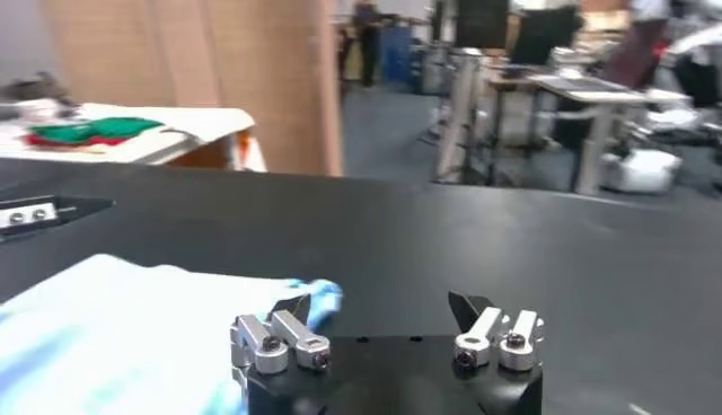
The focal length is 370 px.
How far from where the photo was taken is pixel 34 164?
30.74 inches

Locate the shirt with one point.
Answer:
(124, 327)

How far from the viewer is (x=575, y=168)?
218.0 cm

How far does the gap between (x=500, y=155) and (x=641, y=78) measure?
74.97 inches

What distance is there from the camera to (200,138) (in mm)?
1045

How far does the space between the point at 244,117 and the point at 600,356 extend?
48.05 inches

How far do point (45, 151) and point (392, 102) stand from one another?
501.8cm

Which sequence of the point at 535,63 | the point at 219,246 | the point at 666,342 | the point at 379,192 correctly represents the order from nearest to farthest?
the point at 666,342 < the point at 219,246 < the point at 379,192 < the point at 535,63

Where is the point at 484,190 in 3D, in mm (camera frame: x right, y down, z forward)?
(193, -38, 592)

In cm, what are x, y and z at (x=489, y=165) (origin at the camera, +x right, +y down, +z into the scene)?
(75.8, -29.4, 223.5)

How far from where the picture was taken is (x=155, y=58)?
6.707ft

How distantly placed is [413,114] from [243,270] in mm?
4635

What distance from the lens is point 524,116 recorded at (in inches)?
152.43

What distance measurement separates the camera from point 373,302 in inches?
14.38

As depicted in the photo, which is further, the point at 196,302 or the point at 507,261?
the point at 507,261

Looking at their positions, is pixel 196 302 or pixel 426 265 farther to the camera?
pixel 426 265

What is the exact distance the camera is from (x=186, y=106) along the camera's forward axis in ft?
6.656

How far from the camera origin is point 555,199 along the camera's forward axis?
55.5 centimetres
